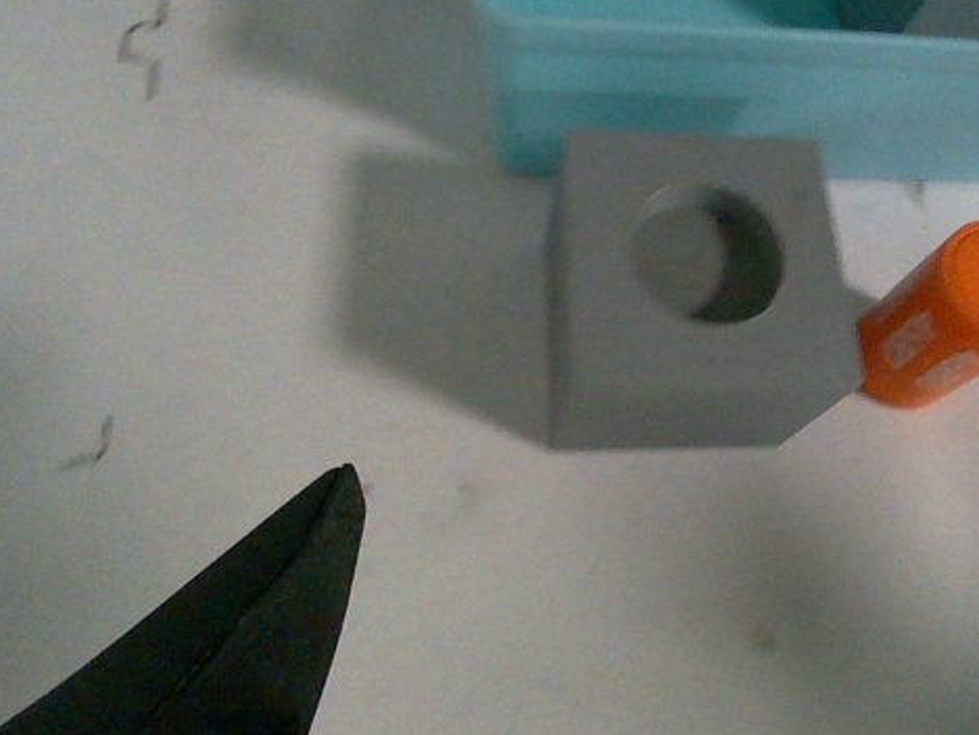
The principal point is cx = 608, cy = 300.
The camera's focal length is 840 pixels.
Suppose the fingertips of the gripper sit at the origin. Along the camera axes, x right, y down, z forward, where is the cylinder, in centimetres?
10.6, -1.8, 17.1
